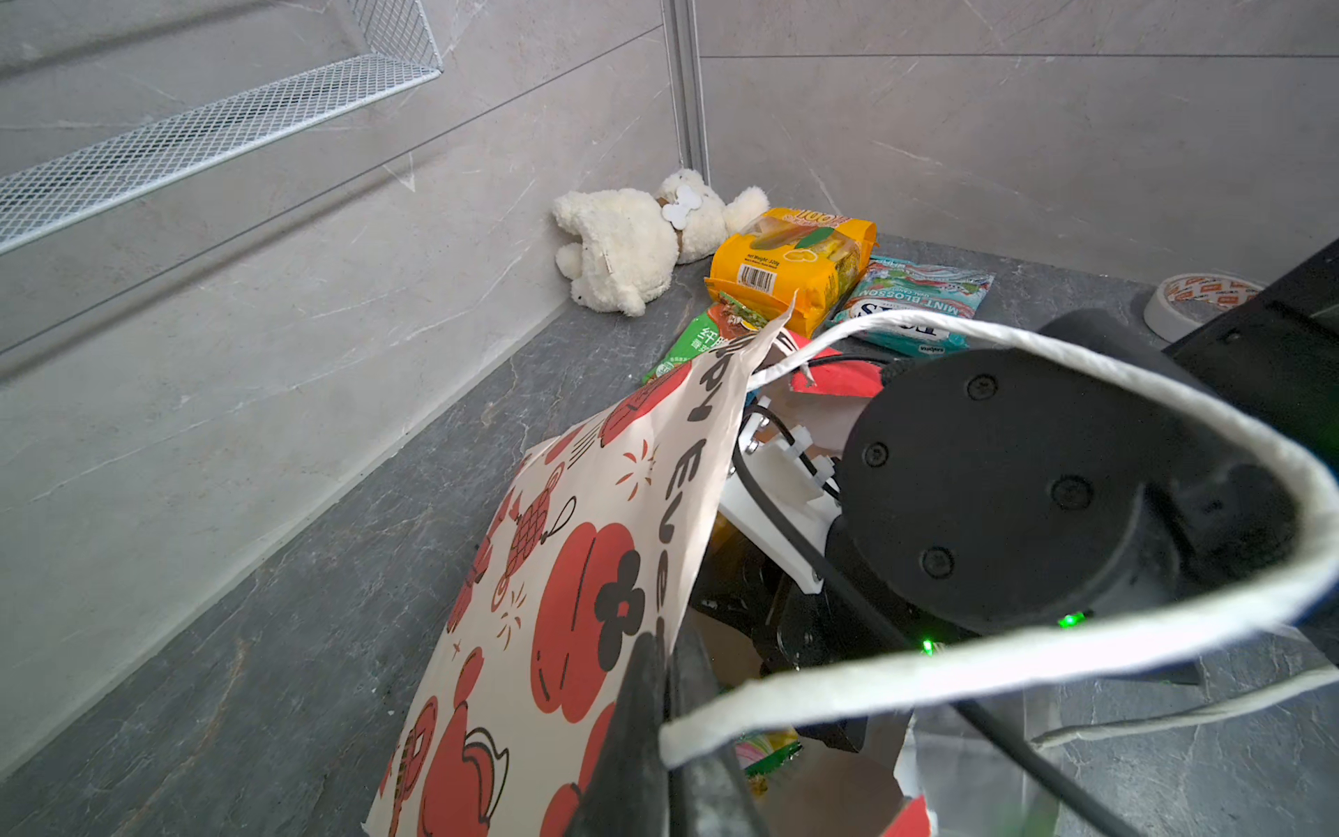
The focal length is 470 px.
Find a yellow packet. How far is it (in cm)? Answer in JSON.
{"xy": [802, 254], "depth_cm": 51.1}
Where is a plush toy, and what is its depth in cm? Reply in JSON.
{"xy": [644, 234], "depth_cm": 56.2}
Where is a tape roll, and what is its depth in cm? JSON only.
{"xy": [1192, 298], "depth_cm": 46.2}
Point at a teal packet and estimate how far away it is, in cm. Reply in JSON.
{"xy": [899, 286], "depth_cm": 50.7}
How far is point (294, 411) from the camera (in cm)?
45.0
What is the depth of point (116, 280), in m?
0.34
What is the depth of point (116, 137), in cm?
30.6
